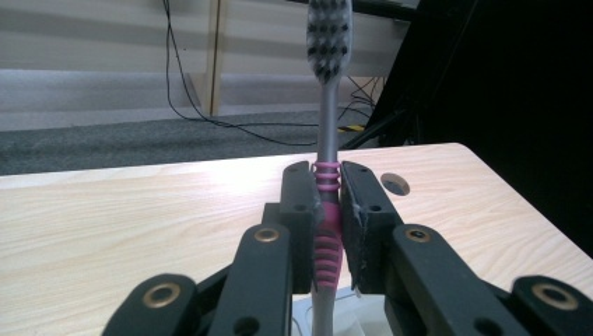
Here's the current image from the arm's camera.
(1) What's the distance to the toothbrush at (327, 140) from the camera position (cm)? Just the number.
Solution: 10
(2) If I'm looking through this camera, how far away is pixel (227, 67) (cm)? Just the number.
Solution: 141
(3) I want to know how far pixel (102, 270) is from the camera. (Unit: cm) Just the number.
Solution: 28
